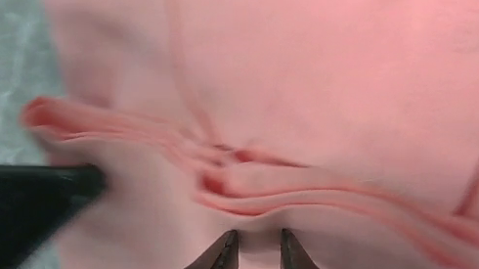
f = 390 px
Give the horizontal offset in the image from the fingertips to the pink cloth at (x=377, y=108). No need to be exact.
About 38 mm right, I think.
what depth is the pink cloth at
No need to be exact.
118 mm, roughly.
